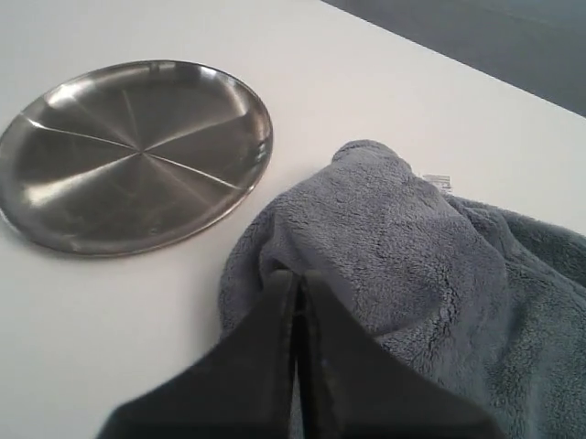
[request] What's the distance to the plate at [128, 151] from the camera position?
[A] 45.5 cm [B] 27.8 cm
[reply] [A]
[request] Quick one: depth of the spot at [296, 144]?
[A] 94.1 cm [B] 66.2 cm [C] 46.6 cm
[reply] [C]
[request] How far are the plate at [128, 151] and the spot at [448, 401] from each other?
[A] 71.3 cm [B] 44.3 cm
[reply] [B]
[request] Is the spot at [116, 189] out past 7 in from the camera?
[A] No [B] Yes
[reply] [B]
